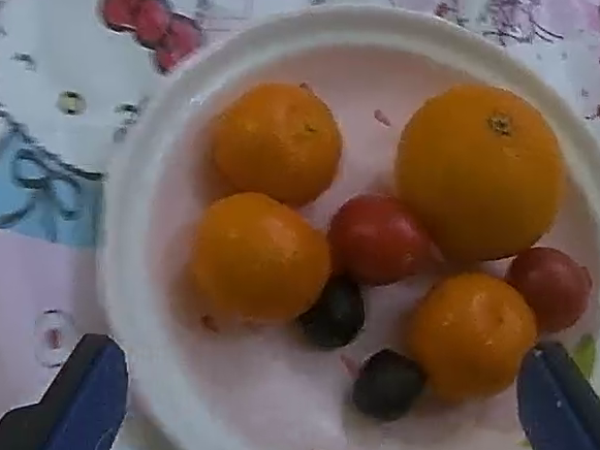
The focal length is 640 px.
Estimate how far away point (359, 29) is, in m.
0.248
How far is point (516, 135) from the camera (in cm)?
20.3
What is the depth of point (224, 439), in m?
0.173
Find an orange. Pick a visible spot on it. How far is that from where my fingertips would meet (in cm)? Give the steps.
Where the fingertips would meet: at (317, 348), depth ≈ 13.1 cm
Orange: at (278, 141), depth ≈ 20.8 cm
Forward = object depth − fingertip depth = 20.8 − 13.1 = 7.7 cm
Right of the fingertips ≈ -1.3 cm
Down from the fingertips ≈ -4.8 cm
Total distance = √(forward² + right² + down²) = √(7.7² + (-1.3)² + (-4.8)²) = 9.2 cm
